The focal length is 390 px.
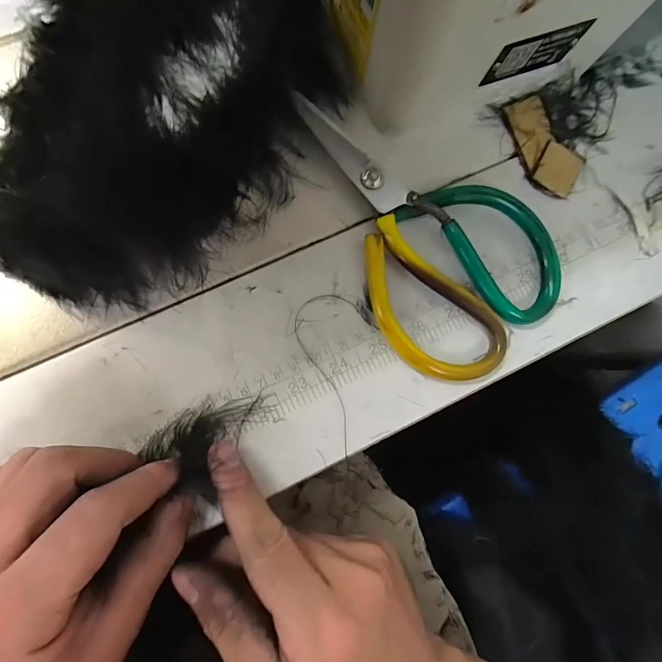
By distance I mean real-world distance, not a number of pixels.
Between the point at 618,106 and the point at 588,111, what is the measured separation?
0.072 ft

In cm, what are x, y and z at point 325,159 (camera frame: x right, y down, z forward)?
(-0.3, -10.2, 23.4)

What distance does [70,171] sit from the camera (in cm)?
20.0

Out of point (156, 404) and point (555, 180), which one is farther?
point (555, 180)

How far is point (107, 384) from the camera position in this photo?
20.9 cm

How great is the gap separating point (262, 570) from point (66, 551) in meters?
0.07

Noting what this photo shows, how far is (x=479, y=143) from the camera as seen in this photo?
0.25 m

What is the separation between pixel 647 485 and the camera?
0.51 m

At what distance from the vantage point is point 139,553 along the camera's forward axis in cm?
17.5

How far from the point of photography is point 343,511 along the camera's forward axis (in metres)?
0.36

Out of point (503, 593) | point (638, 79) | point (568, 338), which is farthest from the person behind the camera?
point (503, 593)

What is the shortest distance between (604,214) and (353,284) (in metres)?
0.17

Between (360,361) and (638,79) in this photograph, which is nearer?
(360,361)

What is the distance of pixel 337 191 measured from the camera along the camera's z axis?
234 mm

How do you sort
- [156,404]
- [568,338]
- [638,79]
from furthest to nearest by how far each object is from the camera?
[638,79]
[568,338]
[156,404]

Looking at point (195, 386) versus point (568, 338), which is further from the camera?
point (568, 338)

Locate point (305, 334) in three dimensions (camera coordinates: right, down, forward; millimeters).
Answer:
(-14, 2, 223)

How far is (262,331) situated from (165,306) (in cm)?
5.5

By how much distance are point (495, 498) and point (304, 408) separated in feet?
1.28

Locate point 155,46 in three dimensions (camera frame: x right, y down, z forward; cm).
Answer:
(-10.1, -16.4, 22.6)

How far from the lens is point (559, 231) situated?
246 millimetres

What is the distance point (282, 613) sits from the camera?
16.0cm
